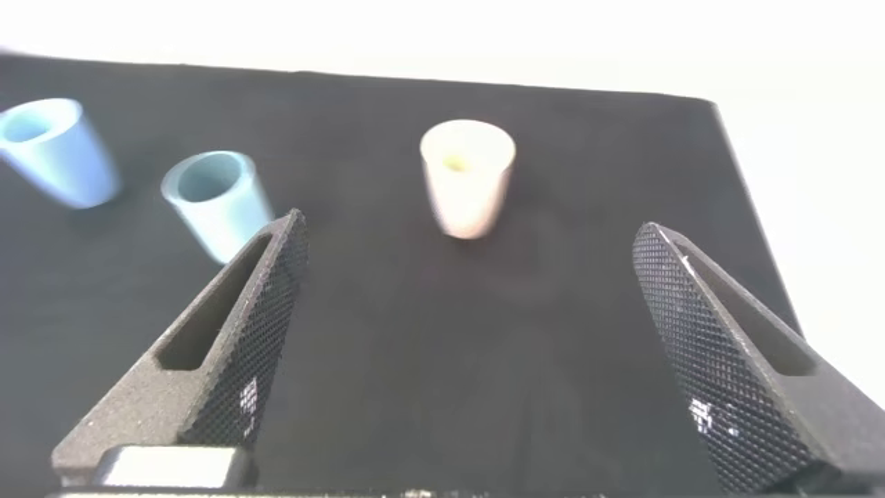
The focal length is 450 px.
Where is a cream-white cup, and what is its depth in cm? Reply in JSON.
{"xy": [465, 176], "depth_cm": 39.4}
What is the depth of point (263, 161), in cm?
56.8
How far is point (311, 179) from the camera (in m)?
0.543
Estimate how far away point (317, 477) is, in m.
0.330
